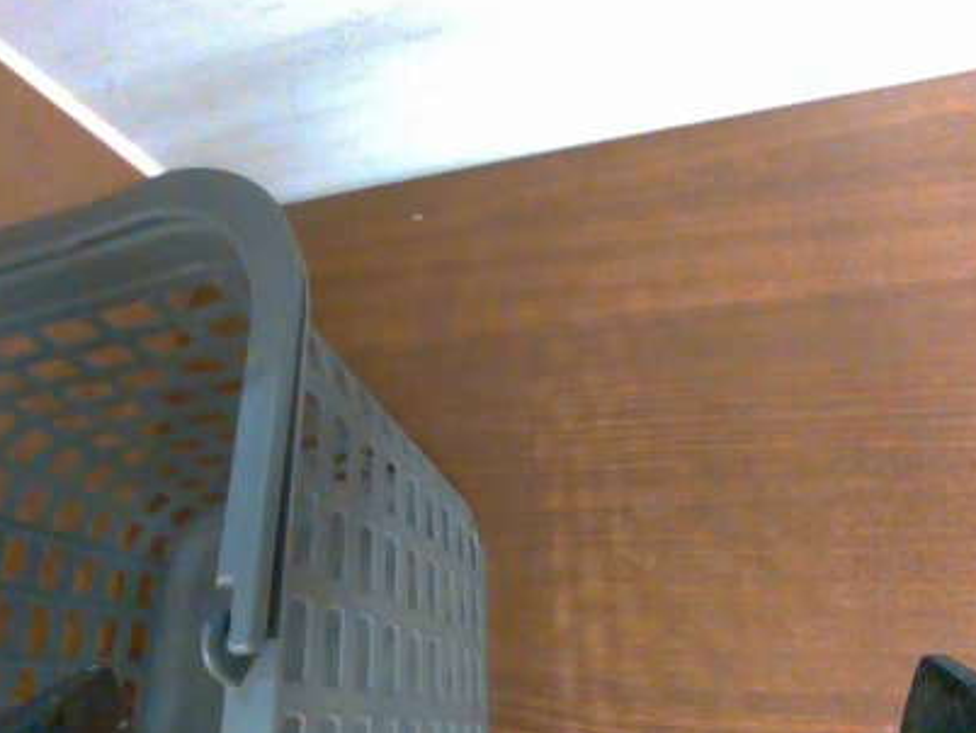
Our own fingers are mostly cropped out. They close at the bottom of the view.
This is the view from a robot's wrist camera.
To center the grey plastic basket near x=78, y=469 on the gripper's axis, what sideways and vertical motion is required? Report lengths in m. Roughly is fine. 0.25m left and 0.15m down
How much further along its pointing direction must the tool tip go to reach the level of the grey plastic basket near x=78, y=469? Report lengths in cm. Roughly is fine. 32cm
